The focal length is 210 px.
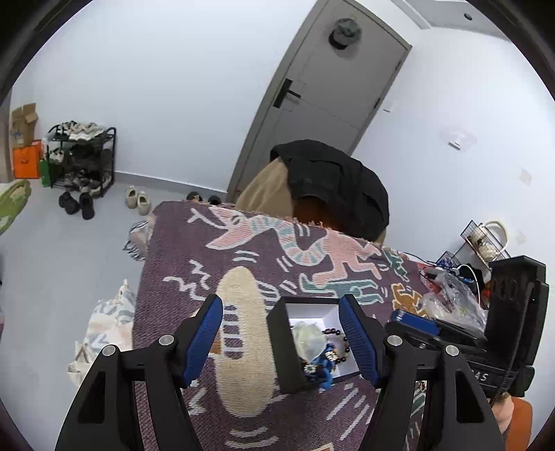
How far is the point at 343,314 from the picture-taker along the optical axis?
11.1 centimetres

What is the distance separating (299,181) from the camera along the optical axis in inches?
23.04

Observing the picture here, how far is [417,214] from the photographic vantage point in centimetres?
107.3

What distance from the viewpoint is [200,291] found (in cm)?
27.7

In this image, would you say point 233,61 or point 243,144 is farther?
point 243,144

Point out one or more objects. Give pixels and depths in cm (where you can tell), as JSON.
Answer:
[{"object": "clear plastic bag", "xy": [451, 298]}, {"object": "shoe rack", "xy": [83, 156]}, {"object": "dark bead bracelet", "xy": [338, 342]}, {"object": "black box", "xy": [278, 317], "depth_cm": 25.6}, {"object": "purple woven cloth", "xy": [194, 250], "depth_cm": 32.3}]

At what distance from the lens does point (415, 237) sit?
1071 millimetres

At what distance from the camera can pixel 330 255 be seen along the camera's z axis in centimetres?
47.4

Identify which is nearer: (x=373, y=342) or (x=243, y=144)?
(x=373, y=342)

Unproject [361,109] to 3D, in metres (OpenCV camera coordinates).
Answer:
(0.671, -1.084, 1.414)

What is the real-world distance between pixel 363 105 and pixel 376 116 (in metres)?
0.15

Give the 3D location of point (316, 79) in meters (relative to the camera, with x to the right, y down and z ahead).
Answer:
(0.265, -1.165, 1.202)

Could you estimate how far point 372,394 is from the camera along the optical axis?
0.808 feet

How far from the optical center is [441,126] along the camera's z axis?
2.937 feet

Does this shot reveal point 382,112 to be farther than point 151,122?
Yes

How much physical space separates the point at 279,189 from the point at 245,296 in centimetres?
38.0

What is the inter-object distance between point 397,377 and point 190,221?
0.37m

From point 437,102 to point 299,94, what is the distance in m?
0.99
